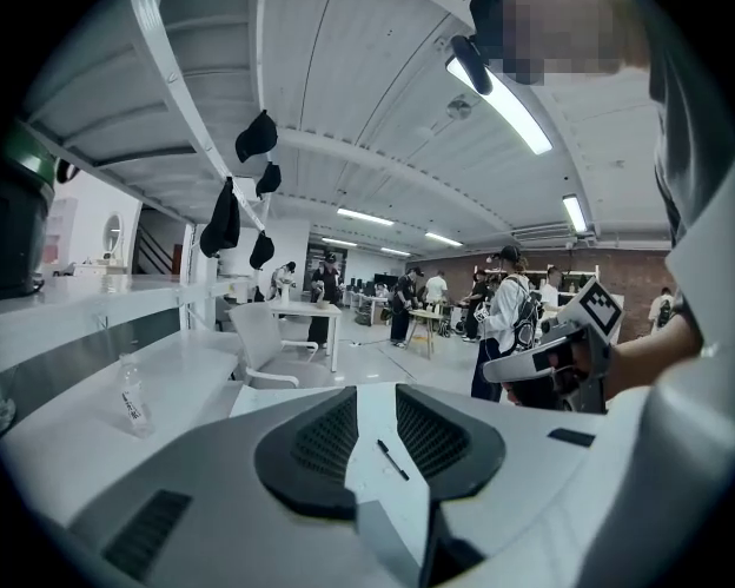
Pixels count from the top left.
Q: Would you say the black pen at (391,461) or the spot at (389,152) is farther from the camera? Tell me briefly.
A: I'd go with the spot at (389,152).
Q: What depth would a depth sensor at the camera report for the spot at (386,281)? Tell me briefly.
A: It's about 15.9 feet away.
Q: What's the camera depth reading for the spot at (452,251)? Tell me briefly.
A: Its depth is about 15.4 feet.
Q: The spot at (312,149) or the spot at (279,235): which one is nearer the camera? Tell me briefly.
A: It looks like the spot at (312,149) is nearer.
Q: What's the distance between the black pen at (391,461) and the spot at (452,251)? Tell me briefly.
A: Around 17.1 feet.
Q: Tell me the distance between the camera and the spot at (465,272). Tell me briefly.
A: Its depth is about 15.1 feet.
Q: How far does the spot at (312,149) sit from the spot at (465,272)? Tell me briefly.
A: The distance is about 15.2 feet.
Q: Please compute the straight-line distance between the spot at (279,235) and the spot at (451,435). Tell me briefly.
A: About 17.6 feet apart.
